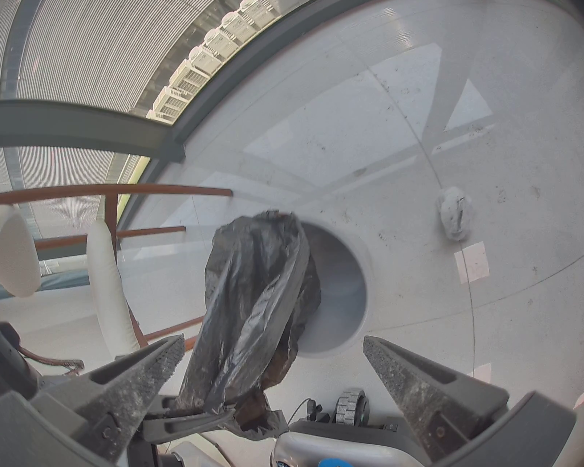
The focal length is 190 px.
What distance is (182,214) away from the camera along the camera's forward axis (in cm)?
79.3

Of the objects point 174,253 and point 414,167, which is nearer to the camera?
point 414,167

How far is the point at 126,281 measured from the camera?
135.2cm

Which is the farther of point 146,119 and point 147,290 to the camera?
point 147,290

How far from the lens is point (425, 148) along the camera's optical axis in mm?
366

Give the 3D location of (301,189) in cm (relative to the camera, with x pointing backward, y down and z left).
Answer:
(-51.6, -12.2, -2.6)

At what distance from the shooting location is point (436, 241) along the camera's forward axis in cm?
36.9

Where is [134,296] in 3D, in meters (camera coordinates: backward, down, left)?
(-1.248, 0.528, 1.359)

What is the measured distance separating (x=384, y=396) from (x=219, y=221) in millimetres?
807

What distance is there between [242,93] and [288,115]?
248 mm

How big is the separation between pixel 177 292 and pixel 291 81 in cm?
105.7

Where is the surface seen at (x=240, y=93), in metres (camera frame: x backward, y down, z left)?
(-0.599, -0.529, 0.179)

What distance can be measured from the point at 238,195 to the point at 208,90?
18.36 inches

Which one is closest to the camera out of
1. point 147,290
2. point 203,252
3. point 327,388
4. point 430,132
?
point 430,132

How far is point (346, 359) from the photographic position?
469 mm

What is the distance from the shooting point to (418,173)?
1.244 feet

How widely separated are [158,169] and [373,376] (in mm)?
1271

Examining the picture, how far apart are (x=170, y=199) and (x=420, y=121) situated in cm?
105.1

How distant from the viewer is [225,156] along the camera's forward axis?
0.64 m

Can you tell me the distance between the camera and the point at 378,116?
408 millimetres

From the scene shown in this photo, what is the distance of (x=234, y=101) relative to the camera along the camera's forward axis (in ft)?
2.02

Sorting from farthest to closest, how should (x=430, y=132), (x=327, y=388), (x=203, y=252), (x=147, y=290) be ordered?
(x=147, y=290)
(x=203, y=252)
(x=327, y=388)
(x=430, y=132)
